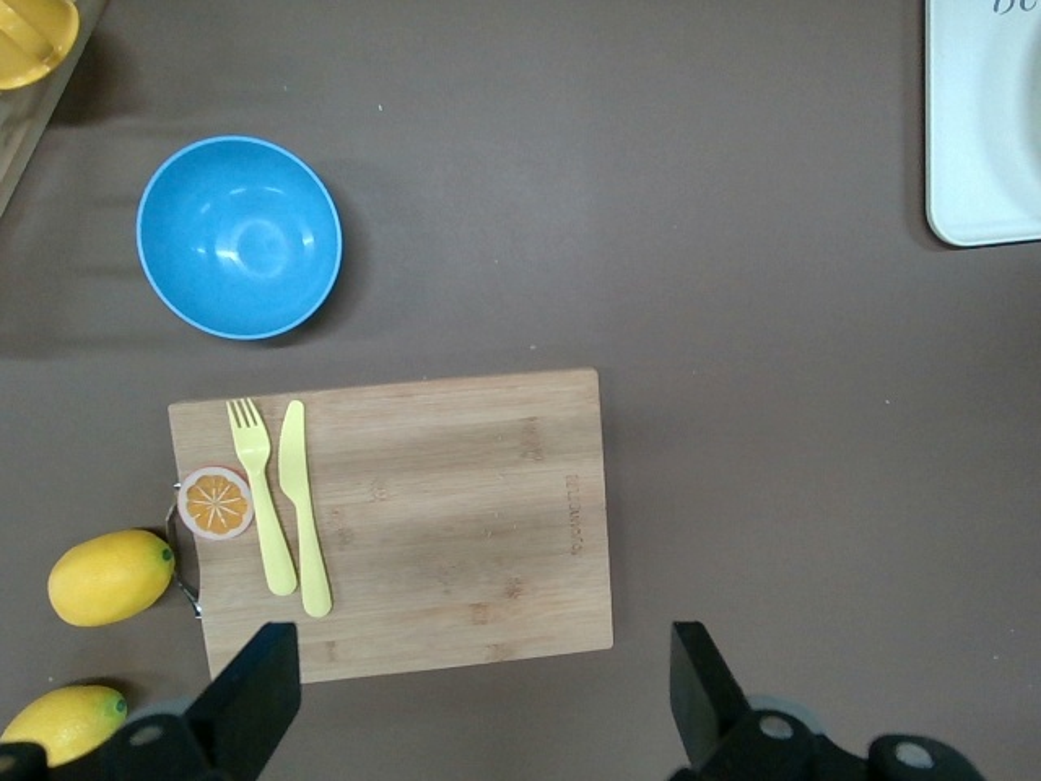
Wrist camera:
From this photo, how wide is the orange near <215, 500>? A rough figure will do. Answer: Roughly 0.06 m
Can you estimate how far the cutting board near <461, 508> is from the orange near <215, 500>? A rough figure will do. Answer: Roughly 0.19 m
